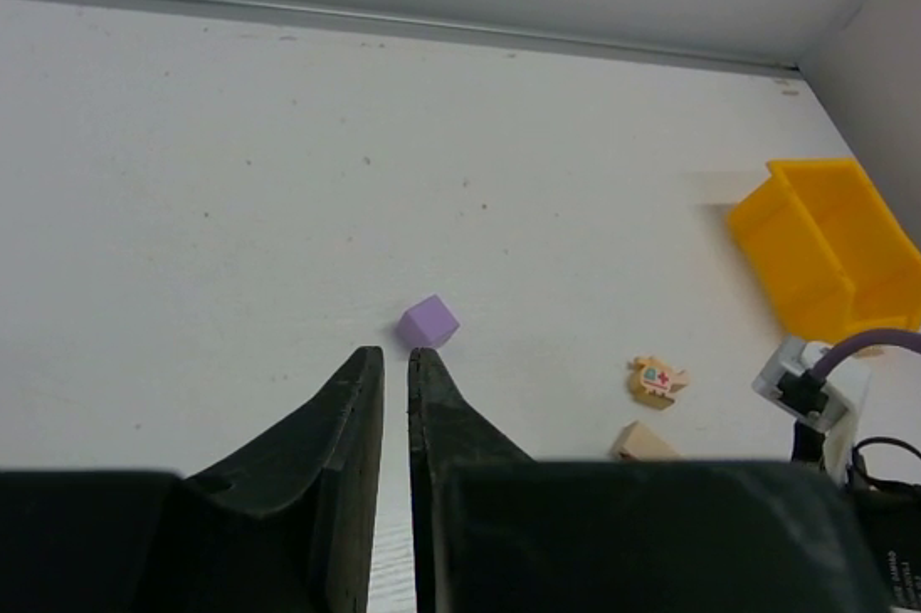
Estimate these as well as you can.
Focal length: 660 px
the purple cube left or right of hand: Right
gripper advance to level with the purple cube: 18 centimetres
